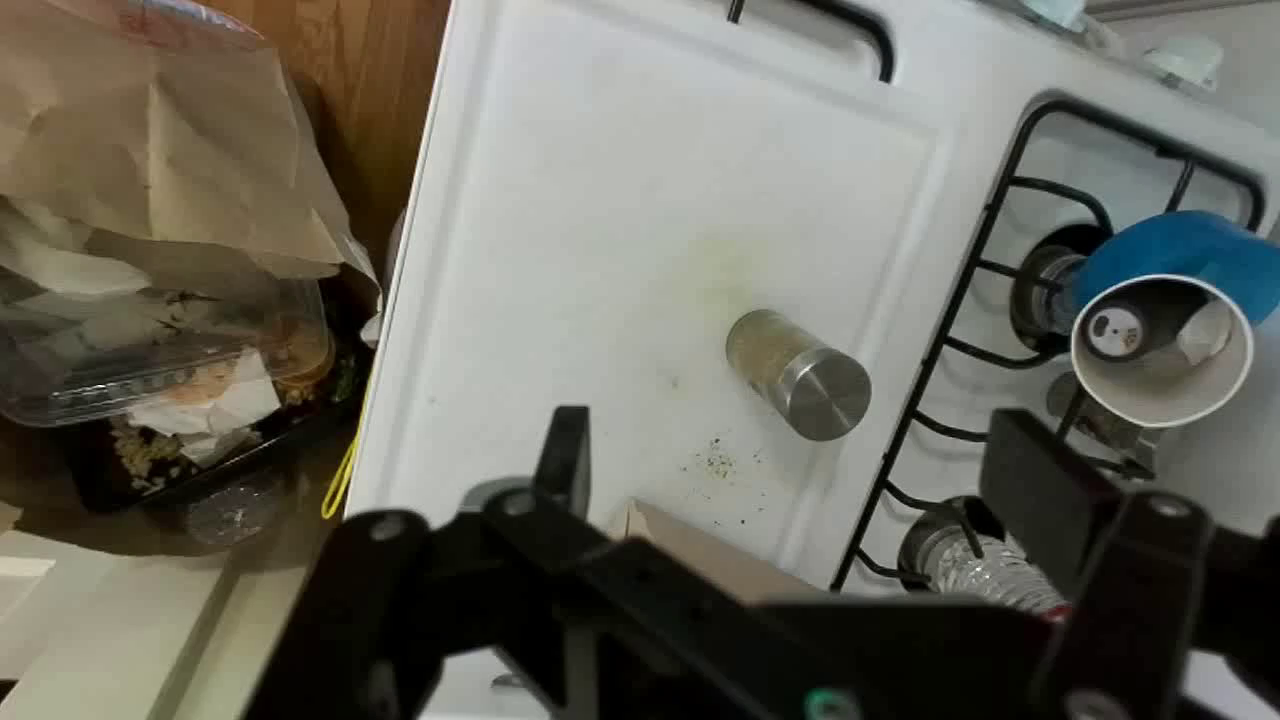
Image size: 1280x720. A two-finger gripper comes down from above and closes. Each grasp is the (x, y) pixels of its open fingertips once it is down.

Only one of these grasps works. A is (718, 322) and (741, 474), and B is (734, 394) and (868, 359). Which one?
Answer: B

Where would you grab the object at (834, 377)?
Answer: [[763, 429], [841, 327]]

